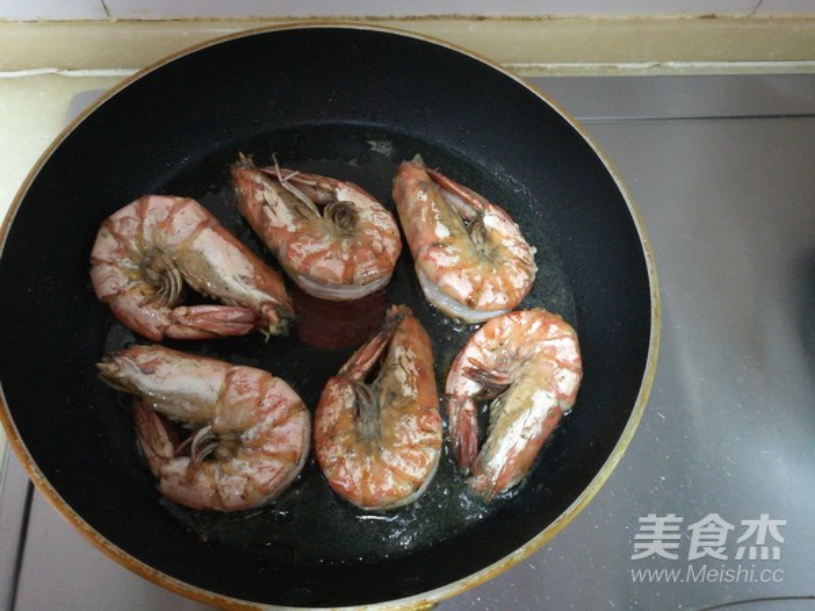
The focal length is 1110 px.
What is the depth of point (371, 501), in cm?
43.8
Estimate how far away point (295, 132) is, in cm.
52.0
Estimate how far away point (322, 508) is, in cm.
45.1
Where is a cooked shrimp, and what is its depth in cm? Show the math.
Pixel: (220, 421)
Endpoints: (103, 361), (296, 475)
Apparent span = sqrt((296 - 103)**2 + (475 - 361)**2) = 224 px
Real span ~ 9.0 cm
Depth = focal length * real span / apparent span = 1110 * 9.0 / 224 = 44.6 cm
